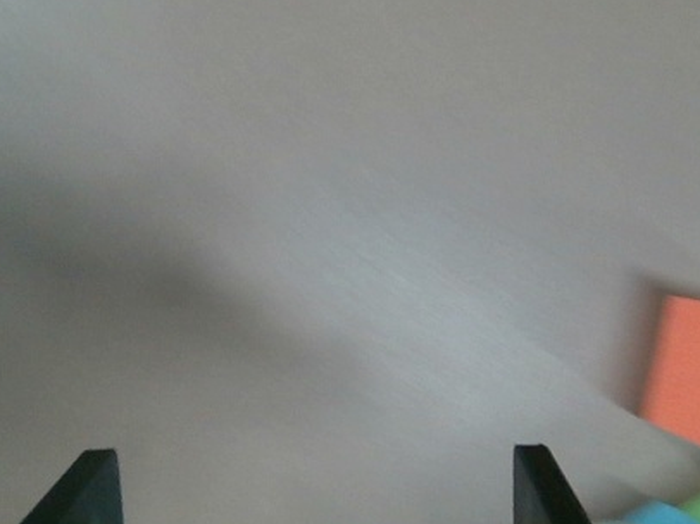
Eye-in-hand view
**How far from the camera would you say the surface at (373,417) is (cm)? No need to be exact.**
Close to 29 centimetres.

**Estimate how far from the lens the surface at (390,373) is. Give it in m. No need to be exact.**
I'd say 0.29 metres.

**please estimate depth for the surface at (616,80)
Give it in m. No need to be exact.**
It's roughly 0.30 metres from the lens.

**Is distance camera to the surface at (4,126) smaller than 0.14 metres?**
no

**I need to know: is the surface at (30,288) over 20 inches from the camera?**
no

